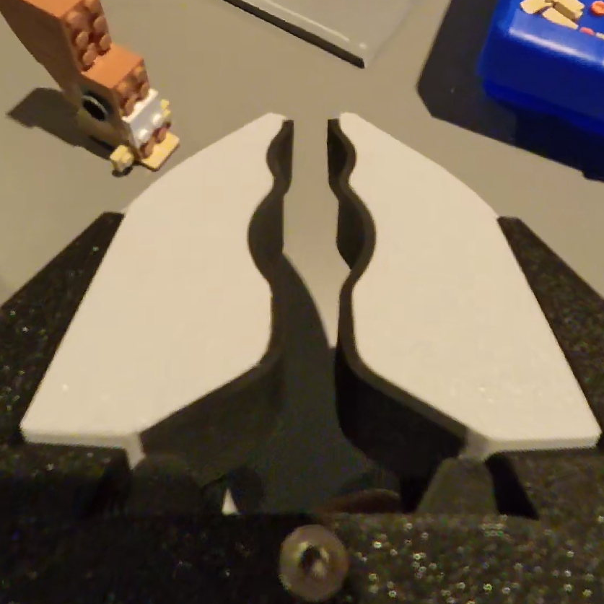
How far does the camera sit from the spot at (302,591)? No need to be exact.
Estimated at 2 inches.
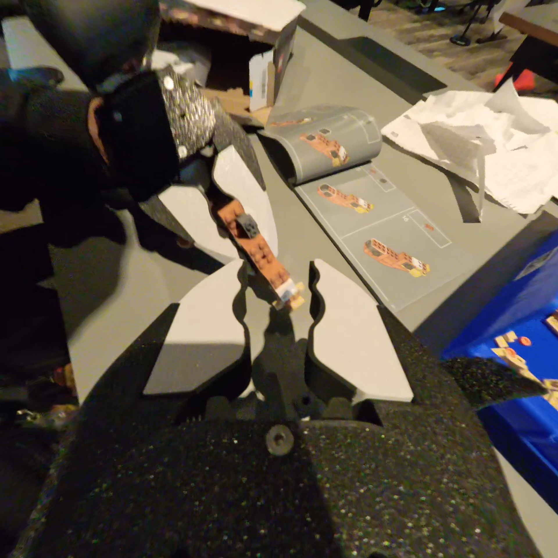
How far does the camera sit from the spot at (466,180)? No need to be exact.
Estimated at 13 inches.
